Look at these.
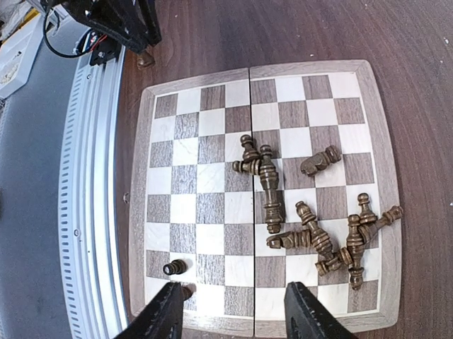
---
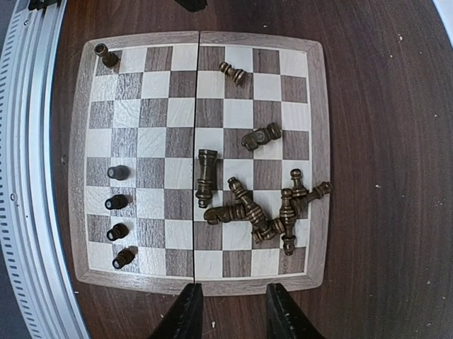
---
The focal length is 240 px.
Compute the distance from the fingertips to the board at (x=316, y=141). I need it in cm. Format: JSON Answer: {"result_cm": 19.3}
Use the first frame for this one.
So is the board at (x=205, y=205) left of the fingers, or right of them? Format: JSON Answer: {"result": "left"}
